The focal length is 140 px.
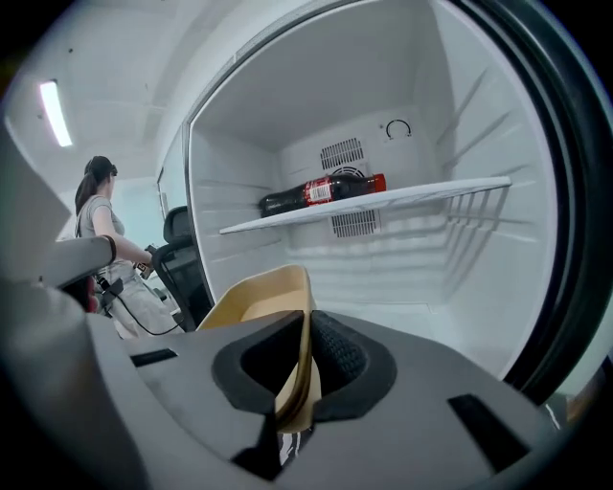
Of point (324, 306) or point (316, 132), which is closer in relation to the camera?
point (316, 132)

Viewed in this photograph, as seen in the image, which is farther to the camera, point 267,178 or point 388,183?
point 267,178

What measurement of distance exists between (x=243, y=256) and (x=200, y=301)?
675 mm

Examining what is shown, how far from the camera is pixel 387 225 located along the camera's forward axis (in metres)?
0.26

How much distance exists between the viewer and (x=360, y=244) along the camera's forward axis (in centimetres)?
29.0

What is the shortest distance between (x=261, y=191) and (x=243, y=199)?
5.4 centimetres

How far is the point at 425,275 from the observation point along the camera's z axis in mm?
236

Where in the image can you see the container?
(251, 299)

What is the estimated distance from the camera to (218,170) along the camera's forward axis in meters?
0.22

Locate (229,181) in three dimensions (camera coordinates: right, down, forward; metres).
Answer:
(-0.145, -0.114, 0.236)

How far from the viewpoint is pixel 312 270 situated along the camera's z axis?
35.5cm

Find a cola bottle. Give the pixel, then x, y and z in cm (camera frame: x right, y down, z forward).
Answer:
[321, 192], at (2.2, -8.1, 22.3)

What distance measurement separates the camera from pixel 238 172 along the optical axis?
0.25 m

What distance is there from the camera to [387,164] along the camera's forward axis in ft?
0.75

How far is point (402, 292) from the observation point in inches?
10.47

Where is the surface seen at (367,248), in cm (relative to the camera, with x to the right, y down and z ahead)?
(12.2, 1.1, 28.5)

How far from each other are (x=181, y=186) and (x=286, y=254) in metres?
1.85

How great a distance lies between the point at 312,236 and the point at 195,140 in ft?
0.99

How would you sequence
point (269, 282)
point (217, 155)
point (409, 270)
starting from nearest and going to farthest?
point (269, 282)
point (217, 155)
point (409, 270)
